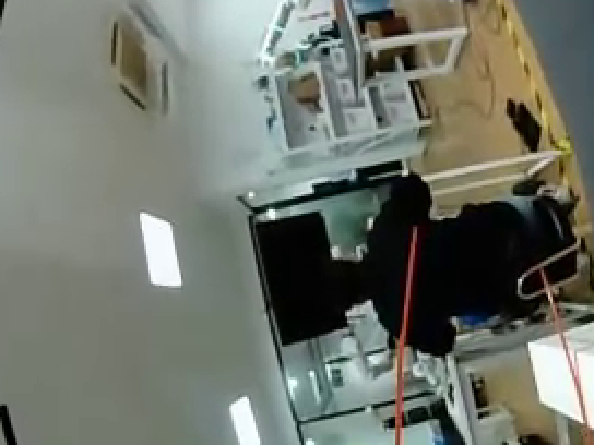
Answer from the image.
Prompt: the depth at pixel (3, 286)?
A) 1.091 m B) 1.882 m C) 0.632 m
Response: B

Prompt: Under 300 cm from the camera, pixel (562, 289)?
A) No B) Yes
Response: B

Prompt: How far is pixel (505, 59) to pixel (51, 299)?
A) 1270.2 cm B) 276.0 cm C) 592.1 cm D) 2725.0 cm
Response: B

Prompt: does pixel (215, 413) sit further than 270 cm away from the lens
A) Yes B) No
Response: A

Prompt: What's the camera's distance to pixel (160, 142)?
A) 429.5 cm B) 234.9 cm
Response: A

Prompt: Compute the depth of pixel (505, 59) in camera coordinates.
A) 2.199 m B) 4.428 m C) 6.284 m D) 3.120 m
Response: A

